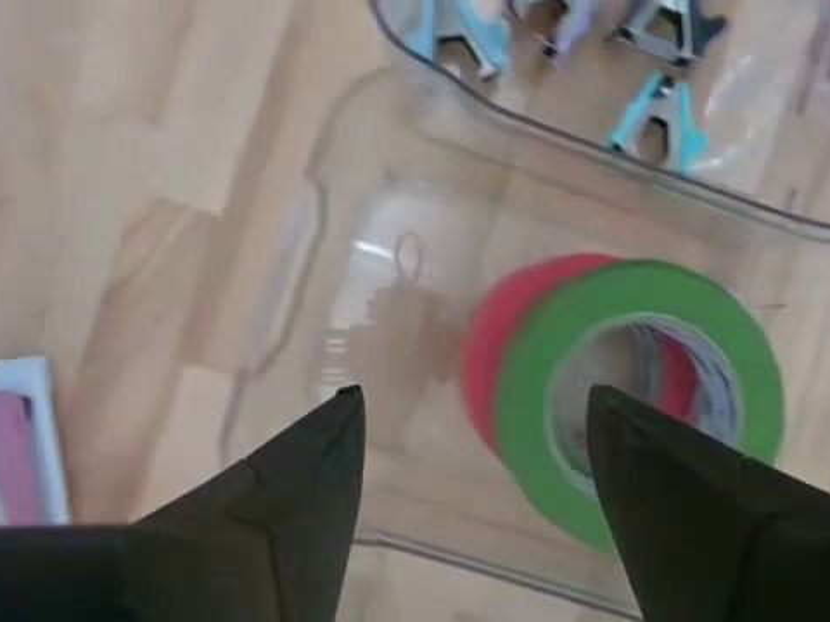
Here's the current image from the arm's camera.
> At what distance from the camera does the green tape @ (642, 291) appear? A rough figure will do.
approx. 9 in
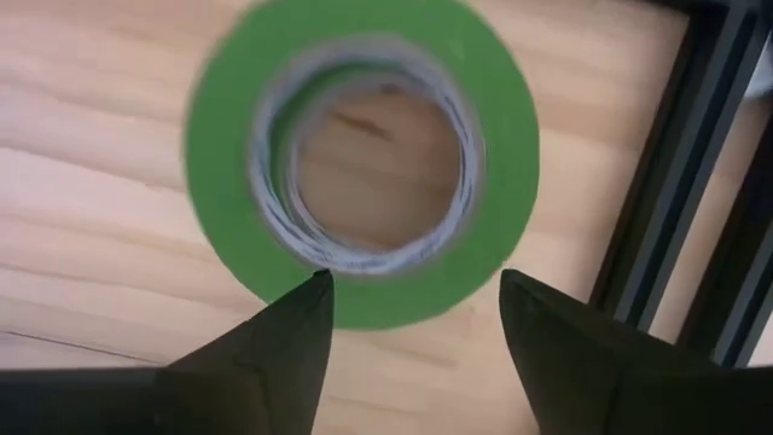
> At what distance from the camera does the black frame rail @ (728, 29) appear? A rough figure will do.
approx. 6 in
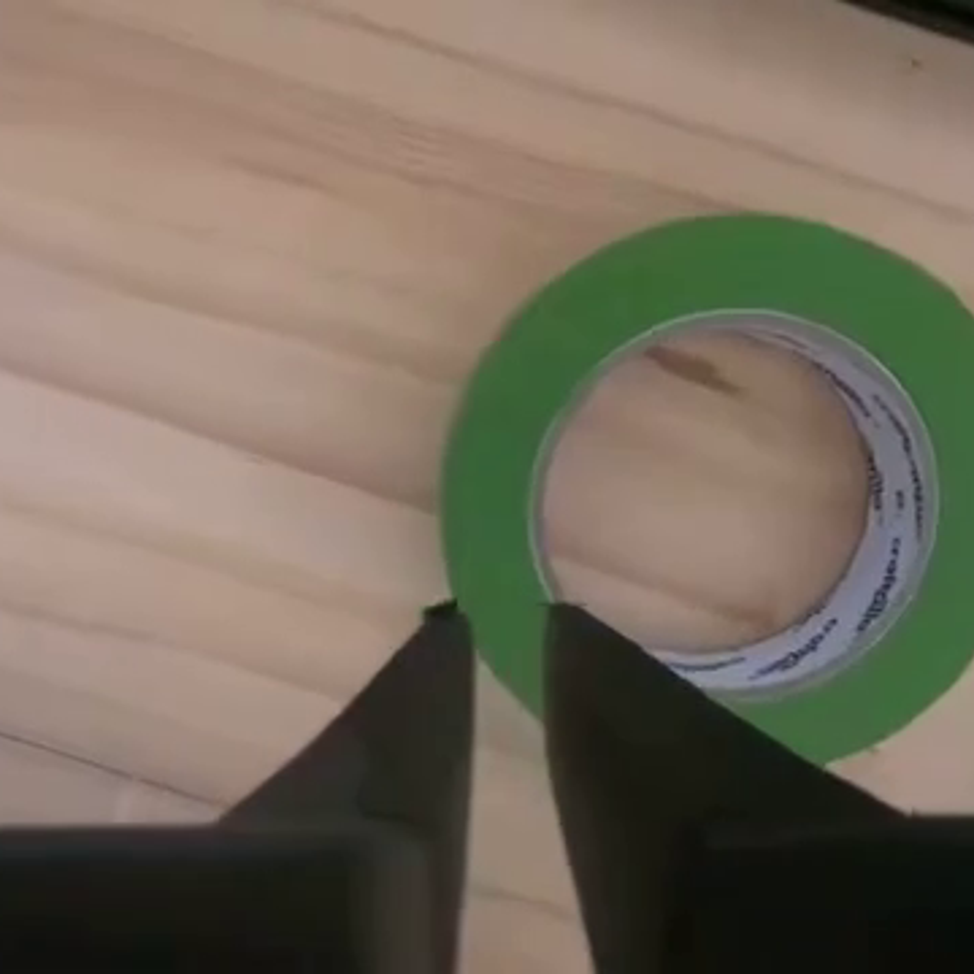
> At what distance from the camera does the tape @ (769, 280) appear? A rough figure will do.
approx. 6 in
